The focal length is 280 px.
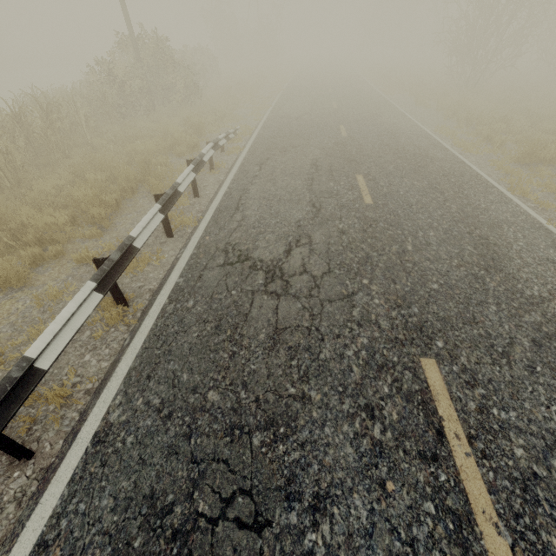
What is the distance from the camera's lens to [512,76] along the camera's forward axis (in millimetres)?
24719

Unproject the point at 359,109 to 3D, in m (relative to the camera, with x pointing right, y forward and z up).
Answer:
(4.31, 14.76, 8.92)

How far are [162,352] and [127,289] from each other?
1.75 metres

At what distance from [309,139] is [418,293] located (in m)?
8.48

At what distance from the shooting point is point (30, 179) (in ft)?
26.7

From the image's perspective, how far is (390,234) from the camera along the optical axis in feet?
17.6

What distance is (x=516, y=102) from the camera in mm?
14562

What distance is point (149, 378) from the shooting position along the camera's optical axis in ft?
10.7

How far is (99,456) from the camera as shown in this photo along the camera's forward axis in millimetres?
2650

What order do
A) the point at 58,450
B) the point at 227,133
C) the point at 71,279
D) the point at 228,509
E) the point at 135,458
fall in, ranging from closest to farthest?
the point at 228,509
the point at 135,458
the point at 58,450
the point at 71,279
the point at 227,133

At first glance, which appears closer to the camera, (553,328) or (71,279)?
(553,328)

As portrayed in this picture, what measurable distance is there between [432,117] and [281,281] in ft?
50.1

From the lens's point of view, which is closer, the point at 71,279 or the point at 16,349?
the point at 16,349

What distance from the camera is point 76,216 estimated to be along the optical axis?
20.7 feet

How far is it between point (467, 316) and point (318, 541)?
3.19 meters

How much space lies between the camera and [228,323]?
381 cm

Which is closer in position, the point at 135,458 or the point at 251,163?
the point at 135,458

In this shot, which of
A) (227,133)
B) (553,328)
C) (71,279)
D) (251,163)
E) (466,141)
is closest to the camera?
(553,328)

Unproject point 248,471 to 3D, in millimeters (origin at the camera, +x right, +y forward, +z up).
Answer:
(-260, 2482, -1726)

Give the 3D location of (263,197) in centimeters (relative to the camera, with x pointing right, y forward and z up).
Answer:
(-35, 682, 197)

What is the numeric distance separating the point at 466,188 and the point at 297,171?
14.5 ft

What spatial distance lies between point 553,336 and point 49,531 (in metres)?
5.68
